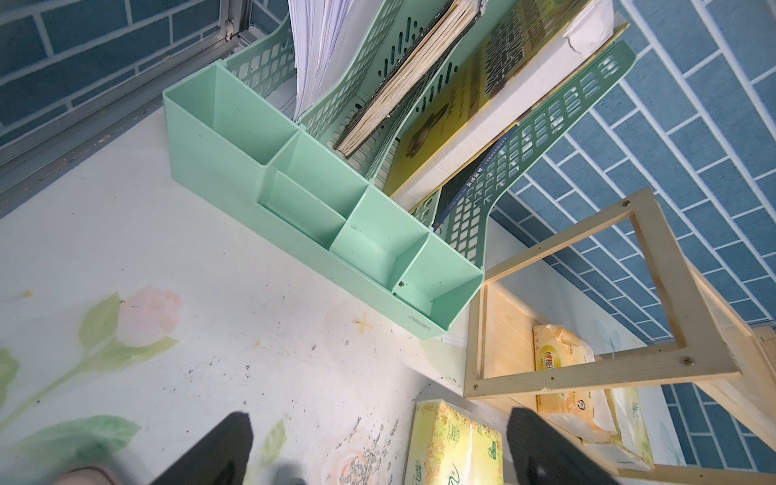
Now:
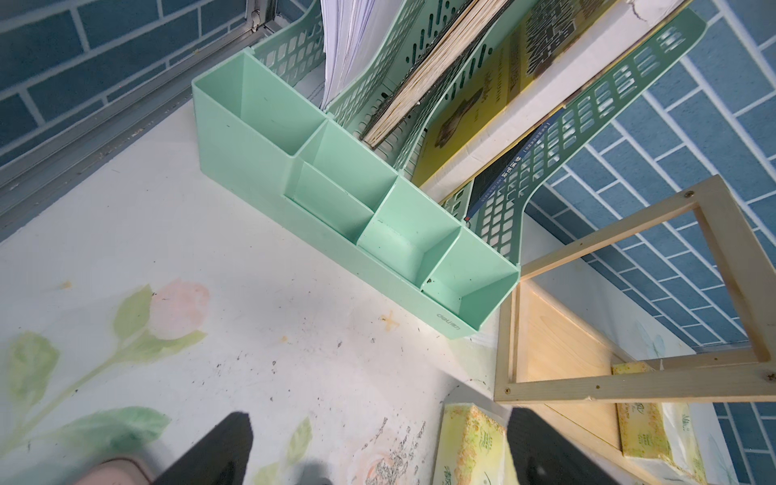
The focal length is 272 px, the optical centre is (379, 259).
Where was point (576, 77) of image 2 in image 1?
[525, 99]
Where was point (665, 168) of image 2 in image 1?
[613, 179]
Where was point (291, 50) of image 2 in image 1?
[264, 62]
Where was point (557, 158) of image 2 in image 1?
[518, 168]
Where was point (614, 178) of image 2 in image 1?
[570, 188]
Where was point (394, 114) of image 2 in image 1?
[366, 125]
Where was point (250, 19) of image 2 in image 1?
[224, 27]
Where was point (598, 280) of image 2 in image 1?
[560, 282]
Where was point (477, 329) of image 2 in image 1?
[446, 329]
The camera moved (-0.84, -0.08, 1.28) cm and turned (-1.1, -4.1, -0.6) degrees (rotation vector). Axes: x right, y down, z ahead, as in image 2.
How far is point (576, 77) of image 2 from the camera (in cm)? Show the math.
In image 1: (525, 99)
Lens distortion: small, but non-square pixels can throw off triangulation
Depth by eye ≈ 22.3 cm
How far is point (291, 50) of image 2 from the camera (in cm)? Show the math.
In image 1: (264, 62)
Lens distortion: small, but non-square pixels can throw off triangulation
Depth by eye ≈ 29.8 cm
